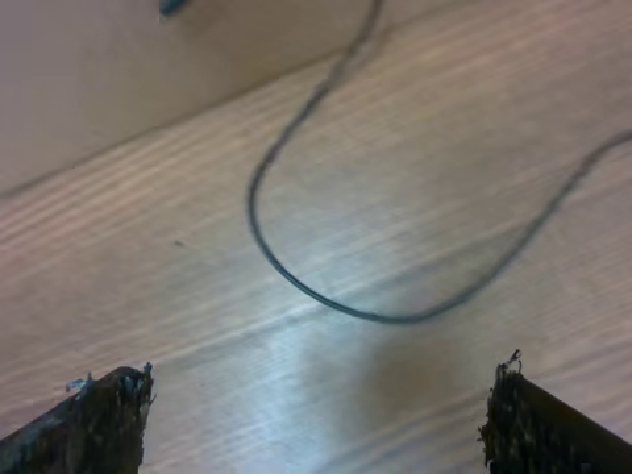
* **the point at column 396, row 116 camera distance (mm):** 302
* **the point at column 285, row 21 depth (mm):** 271
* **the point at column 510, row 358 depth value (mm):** 258
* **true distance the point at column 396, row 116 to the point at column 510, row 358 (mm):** 177
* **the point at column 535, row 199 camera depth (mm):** 277
